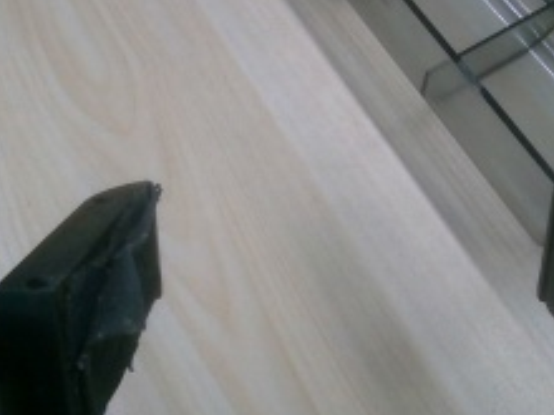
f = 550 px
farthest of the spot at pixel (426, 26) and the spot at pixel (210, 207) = the spot at pixel (210, 207)
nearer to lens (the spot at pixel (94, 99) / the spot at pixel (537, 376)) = the spot at pixel (537, 376)
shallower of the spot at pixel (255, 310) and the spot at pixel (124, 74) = the spot at pixel (255, 310)
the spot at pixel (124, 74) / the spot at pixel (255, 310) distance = 10.2 centimetres
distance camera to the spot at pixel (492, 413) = 15.8 centimetres
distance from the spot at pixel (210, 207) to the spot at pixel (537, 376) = 11.4 centimetres
